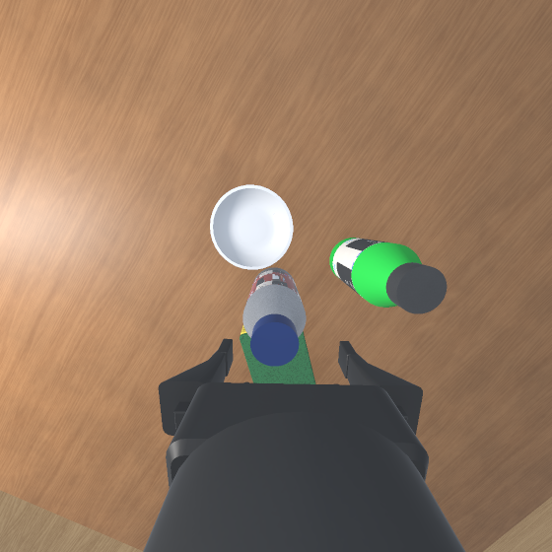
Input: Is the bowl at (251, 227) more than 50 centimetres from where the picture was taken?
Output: No
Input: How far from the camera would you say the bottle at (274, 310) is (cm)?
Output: 15.2 centimetres.
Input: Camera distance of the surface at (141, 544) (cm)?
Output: I'd estimate 35.1 centimetres.
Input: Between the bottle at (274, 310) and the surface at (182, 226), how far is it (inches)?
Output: Looks like 6.2 inches.
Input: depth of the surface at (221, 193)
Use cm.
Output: It's about 23.7 centimetres away.
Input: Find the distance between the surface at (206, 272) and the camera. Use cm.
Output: The camera is 25.6 centimetres from the surface at (206, 272).
